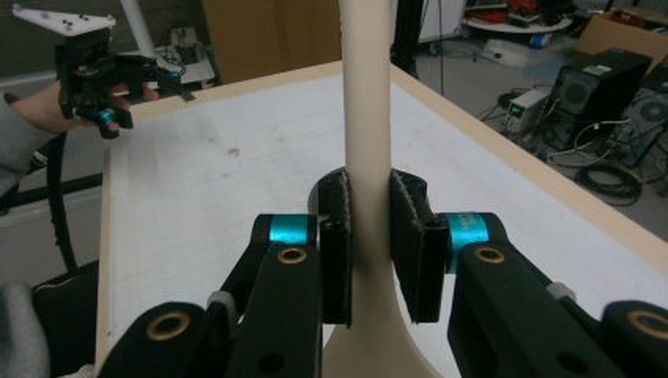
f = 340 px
Which of pixel <634, 202> and pixel <438, 43> is at the front, depth-wise? Reply in plain English.
Checking pixel <634, 202> against pixel <438, 43>, the one with less depth is pixel <634, 202>.

delta depth pixel <616, 170> vs pixel <57, 266> in meters? Roughly is fine. Reply in plain English.
The additional distance from the camera to pixel <616, 170>, beyond pixel <57, 266>, is 0.3 metres.

the depth at pixel <501, 51> in meters? Roughly is fine. Reply in plain English.
Seen from the camera, pixel <501, 51> lies at a depth of 2.4 metres.

What distance separates pixel <534, 18> from the camera in meters? Roughly is fine. Reply in plain English.
The camera depth at pixel <534, 18> is 2.5 metres.

Camera-to-pixel <506, 25> range in meters? Roughly is fine. Reply in plain English.
Pixel <506, 25> has a depth from the camera of 2.5 metres.

Work out how far pixel <506, 25> is from pixel <57, 266>. I need it in meters. Roughly is fine. Reply in plain English.
From pixel <506, 25> to pixel <57, 266> it is 3.0 metres.

How long would a straight line from pixel <634, 202> to pixel <438, 43> be in meters? Roughly is fine. Reply in plain English.
The straight-line distance between pixel <634, 202> and pixel <438, 43> is 1.7 metres.

